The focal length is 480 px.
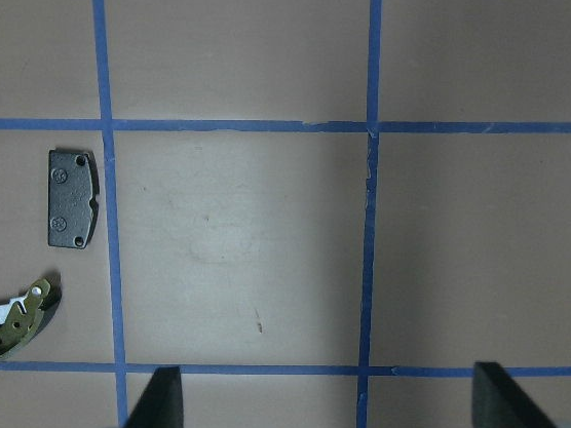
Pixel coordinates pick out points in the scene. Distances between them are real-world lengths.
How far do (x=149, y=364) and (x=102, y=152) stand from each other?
0.699 ft

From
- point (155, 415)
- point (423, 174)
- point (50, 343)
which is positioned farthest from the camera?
point (50, 343)

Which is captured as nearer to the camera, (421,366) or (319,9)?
(319,9)

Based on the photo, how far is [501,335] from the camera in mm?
466

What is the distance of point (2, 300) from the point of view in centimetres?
46.5

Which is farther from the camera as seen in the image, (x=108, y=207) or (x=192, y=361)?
(x=192, y=361)

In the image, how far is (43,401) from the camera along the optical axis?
48.7 centimetres

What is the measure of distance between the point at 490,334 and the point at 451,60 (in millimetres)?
263

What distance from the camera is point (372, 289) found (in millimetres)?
459

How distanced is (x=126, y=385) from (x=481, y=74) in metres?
0.449

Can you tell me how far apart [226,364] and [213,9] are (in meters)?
0.334

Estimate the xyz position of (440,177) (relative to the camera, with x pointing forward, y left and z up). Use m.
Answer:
(0.436, -0.142, 0.034)

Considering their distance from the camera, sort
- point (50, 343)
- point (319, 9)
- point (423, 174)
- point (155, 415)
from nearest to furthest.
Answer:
point (155, 415), point (319, 9), point (423, 174), point (50, 343)

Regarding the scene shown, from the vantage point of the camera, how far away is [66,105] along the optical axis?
0.427 meters

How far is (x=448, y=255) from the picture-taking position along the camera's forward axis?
0.451 m

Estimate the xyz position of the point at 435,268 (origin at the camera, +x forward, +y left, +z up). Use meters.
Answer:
(0.454, -0.143, -0.052)

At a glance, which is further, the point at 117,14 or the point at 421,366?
the point at 421,366

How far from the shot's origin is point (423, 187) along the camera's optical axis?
1.437 ft

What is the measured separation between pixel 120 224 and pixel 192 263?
0.076 m

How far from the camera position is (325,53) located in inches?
16.35

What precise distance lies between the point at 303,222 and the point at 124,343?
0.702 ft

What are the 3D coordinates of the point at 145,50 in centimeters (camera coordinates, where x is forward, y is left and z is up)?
(41.7, 12.3, 14.4)

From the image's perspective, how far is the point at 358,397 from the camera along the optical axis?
48.2cm
